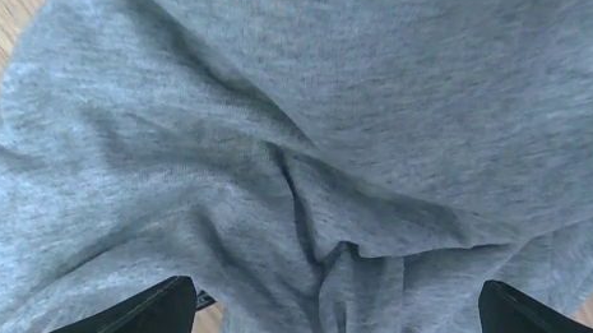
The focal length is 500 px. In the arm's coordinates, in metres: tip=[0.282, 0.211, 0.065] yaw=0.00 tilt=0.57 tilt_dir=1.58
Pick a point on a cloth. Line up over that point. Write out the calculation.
Cloth: pixel (344, 125)
Where the gripper would land: (335, 251)
Error right in the picture ~ 0.003 m
Error up in the picture ~ 0.048 m
Picture right, in the arm's axes = (cos(yaw), sin(yaw)) = (cos(0.00), sin(0.00)) = (1.000, 0.000)
Picture up, in the arm's axes = (-sin(yaw), cos(yaw)) = (0.000, 1.000)
Move = error right * picture right + error up * picture up = 0.003 * (1.000, 0.000) + 0.048 * (0.000, 1.000) = (0.003, 0.048) m
Target = tip + move = (0.282, 0.211) + (0.003, 0.048) = (0.285, 0.259) m
Length of the move = sqrt(0.003**2 + 0.048**2) = 0.048 m
Lined up before the move (within 0.02 m)? 0.048 >= 0.02, so no
